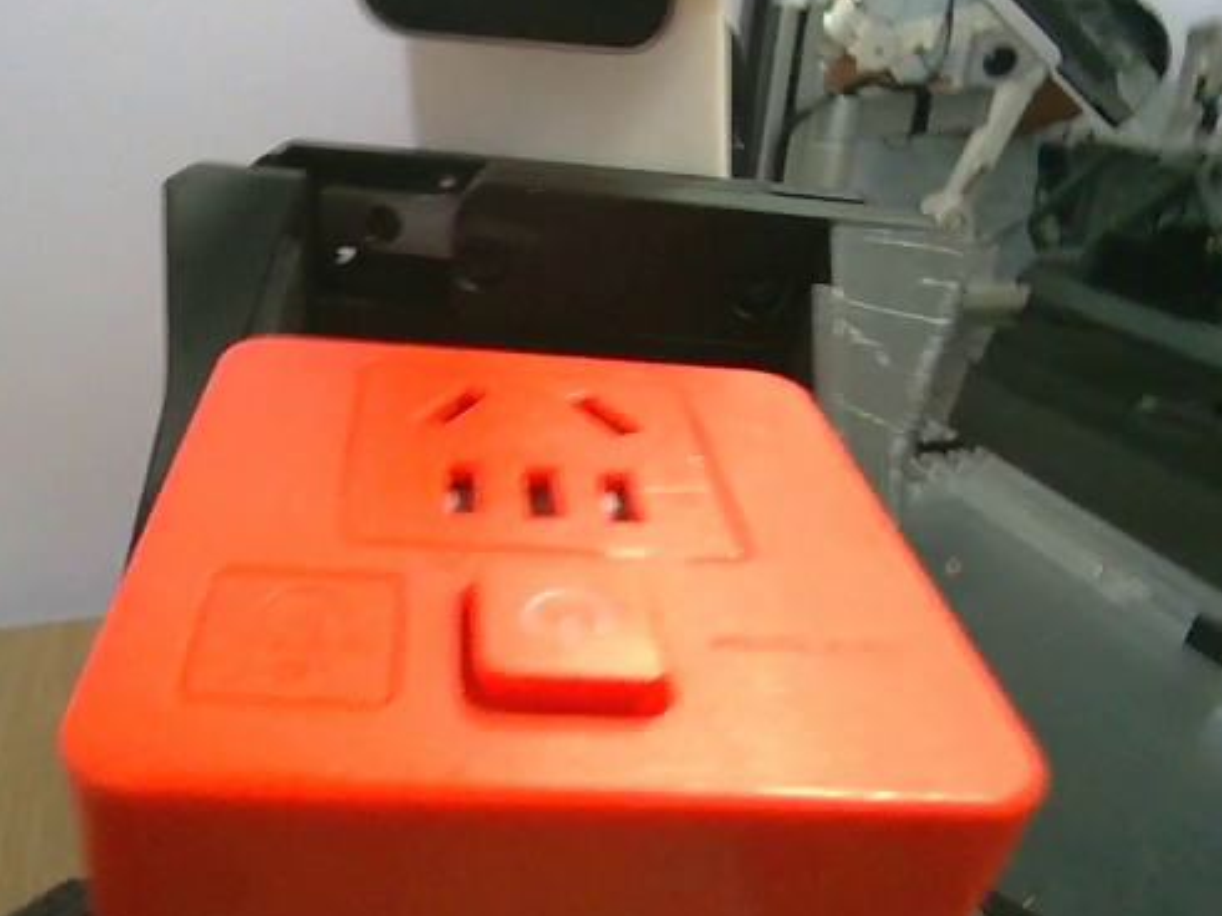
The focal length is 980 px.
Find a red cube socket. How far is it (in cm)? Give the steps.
Position in the image: (558, 782)
Edges: (65, 754), (1036, 754)
Size in pixels = 1036 - 65 = 971 px
Actual size ≈ 5.7 cm
Distance from the camera = focal length · actual size / size in pixels = 980 · 5.7 / 971 = 5.8 cm
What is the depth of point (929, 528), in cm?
77.7
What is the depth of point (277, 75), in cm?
55.1
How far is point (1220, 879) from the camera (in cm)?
47.3
